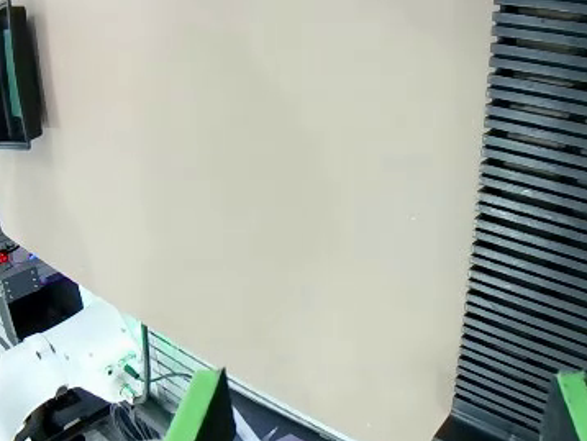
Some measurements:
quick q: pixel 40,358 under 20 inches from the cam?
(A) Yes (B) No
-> B
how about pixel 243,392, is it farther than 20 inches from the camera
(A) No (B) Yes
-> B
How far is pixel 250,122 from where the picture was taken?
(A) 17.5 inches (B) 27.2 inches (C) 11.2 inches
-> A
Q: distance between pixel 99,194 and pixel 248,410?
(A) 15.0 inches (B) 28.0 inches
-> A
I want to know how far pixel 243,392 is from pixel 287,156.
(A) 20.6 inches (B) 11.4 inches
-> A
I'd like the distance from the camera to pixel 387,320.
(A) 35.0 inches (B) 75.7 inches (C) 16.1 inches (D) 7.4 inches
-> C
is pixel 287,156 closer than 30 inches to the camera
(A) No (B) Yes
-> B
